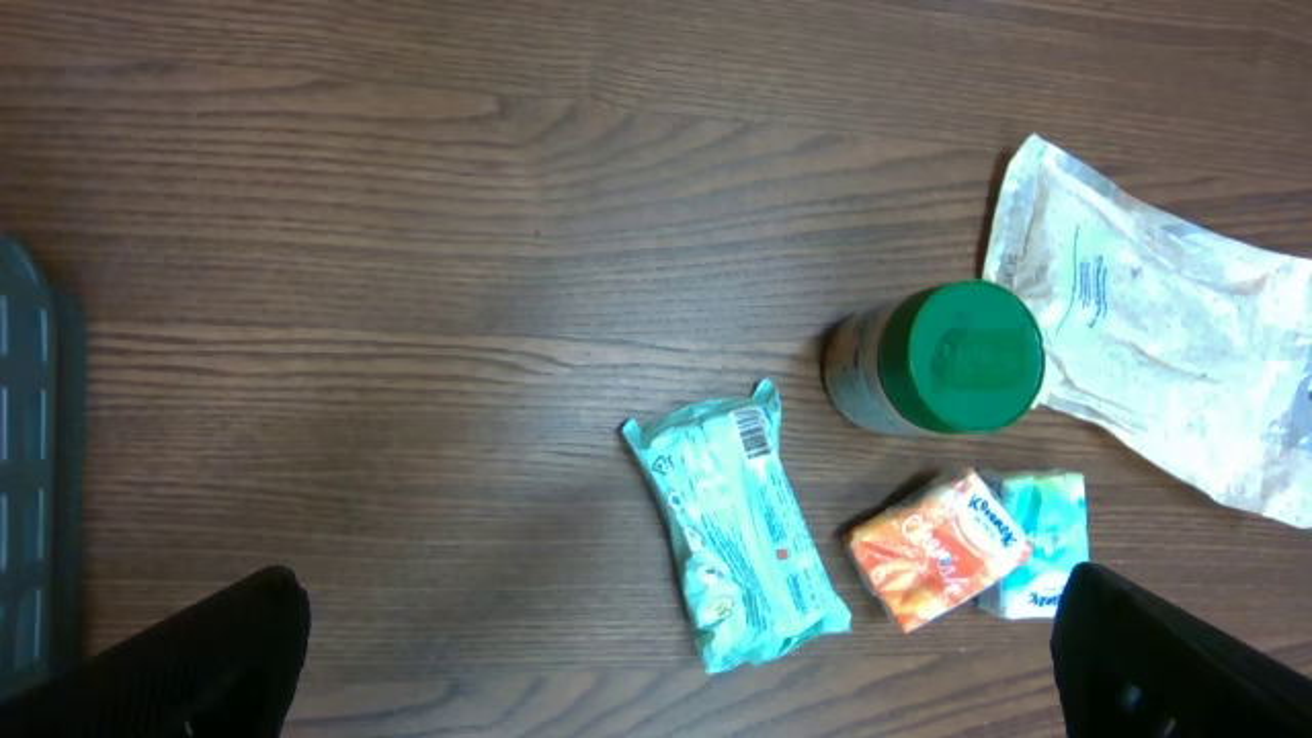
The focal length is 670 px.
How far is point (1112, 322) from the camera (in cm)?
36.2
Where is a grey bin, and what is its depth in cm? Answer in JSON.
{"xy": [31, 472], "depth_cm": 25.2}
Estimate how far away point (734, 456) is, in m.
0.318
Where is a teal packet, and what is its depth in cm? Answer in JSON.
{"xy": [732, 525], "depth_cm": 31.6}
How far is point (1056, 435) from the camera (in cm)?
38.0
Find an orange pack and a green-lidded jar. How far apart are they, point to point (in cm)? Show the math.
Orange pack: at (933, 548), depth ~ 32.5 cm
Green-lidded jar: at (944, 359), depth ~ 27.7 cm
Offset in the image plane ~ 9.3 cm
Depth offset = 32.5 - 27.7 = 4.8 cm
Straight-line distance = sqrt(offset in the image plane**2 + depth offset**2) = sqrt(9.3**2 + 4.8**2) = 10.5 cm
